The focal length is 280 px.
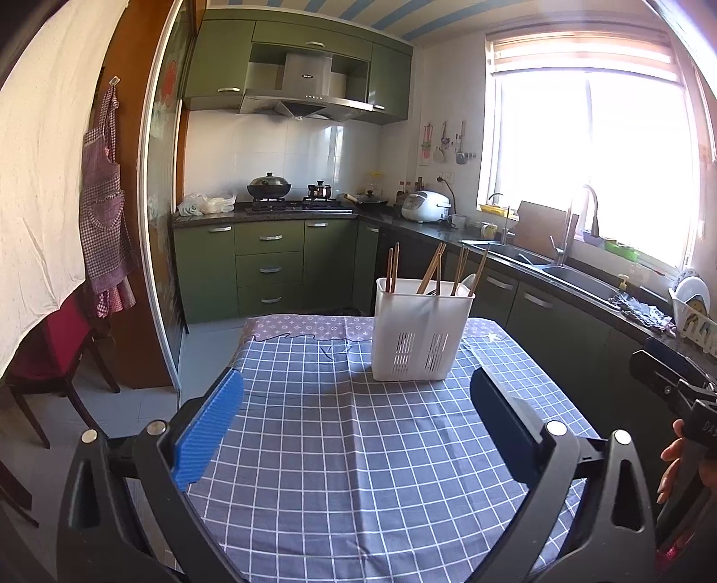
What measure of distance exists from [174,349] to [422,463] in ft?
4.857

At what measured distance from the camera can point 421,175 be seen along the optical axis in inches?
79.73

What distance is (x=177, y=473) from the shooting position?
0.054 metres

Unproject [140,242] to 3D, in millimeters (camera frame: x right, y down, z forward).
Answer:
(-893, -212, 868)

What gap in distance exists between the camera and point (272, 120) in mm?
1838

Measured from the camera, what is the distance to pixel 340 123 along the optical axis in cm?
209.8

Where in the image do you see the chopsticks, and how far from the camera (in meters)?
[432,268], 0.417 meters

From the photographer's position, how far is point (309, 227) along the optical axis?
1.798 meters

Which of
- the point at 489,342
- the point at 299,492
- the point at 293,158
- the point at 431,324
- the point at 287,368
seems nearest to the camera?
the point at 299,492

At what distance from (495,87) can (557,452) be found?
215.3 cm

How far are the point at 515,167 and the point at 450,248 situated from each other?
2.857ft

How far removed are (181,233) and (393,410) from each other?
1.618 metres

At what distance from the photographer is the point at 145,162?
2.515ft

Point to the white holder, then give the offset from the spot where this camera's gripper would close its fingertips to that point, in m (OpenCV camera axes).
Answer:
(421, 329), offset (0.096, 0.018, 0.265)

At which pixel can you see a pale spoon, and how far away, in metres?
(468, 282), 0.418 metres

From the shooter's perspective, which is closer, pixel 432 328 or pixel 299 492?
pixel 299 492

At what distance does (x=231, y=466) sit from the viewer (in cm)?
25.4

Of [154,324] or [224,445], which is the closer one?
[224,445]

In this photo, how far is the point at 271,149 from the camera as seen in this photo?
6.333 ft

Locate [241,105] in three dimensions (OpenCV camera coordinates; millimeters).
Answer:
(-810, -1328, 1488)

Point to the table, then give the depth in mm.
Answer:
(358, 470), 275 mm
